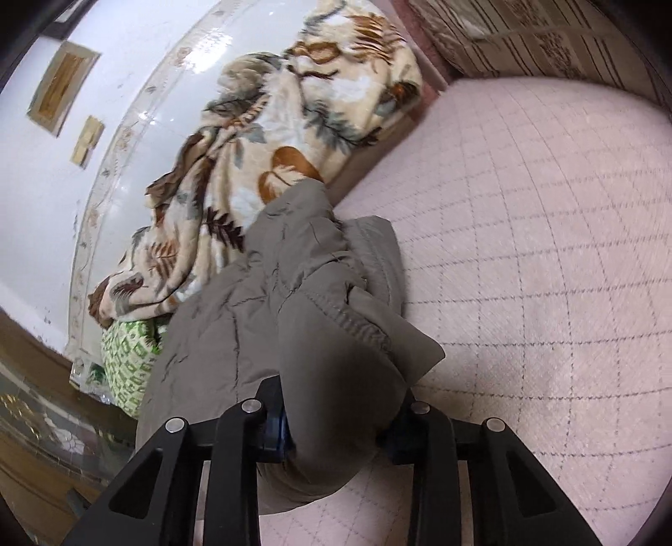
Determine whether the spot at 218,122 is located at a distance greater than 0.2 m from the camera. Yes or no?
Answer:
yes
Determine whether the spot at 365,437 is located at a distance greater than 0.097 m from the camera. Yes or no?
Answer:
no
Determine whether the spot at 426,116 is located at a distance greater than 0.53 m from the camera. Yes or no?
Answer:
no
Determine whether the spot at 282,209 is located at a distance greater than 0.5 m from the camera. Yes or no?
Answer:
no
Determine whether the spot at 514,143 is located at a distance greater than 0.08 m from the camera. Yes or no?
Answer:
yes
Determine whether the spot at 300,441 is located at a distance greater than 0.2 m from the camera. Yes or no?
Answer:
no
